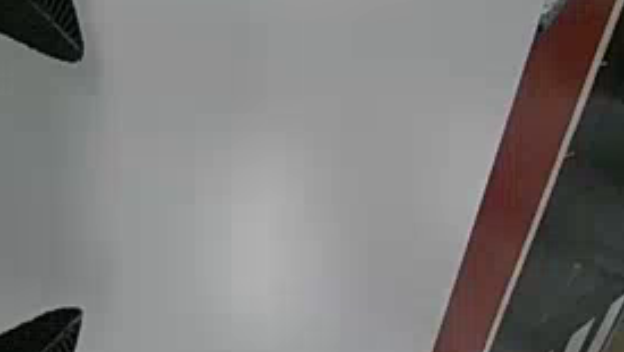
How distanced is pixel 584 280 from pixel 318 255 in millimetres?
4544

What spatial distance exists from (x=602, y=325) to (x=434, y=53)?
19.665 ft

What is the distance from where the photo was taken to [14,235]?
21.1 cm

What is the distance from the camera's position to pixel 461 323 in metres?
2.887

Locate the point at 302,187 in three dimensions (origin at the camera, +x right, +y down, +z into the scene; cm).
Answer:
(-0.7, 0.8, 32.3)

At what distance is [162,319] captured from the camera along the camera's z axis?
0.288 m

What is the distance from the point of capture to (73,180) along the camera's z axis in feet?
0.720

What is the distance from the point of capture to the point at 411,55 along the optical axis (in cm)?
34.4

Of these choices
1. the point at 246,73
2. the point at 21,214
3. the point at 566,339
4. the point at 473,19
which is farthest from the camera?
the point at 566,339

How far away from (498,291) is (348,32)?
3073mm

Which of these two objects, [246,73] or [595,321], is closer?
[246,73]

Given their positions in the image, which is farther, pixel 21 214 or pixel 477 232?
pixel 477 232

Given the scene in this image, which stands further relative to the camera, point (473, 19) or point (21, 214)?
point (473, 19)

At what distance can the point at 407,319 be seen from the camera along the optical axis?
0.504 metres

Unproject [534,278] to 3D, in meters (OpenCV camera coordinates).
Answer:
(1.474, 0.683, 3.364)

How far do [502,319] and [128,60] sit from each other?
349.0 cm

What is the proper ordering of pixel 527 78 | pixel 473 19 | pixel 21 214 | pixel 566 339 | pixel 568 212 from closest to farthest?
pixel 21 214, pixel 473 19, pixel 527 78, pixel 568 212, pixel 566 339

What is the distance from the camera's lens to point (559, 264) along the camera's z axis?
360.7 centimetres

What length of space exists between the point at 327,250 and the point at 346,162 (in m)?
0.072

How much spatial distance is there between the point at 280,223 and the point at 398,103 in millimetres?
121

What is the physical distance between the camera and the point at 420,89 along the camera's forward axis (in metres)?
0.366

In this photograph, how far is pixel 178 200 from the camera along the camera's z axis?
0.262m

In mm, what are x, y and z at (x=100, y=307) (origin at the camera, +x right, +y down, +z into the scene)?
(-114, 71, 256)
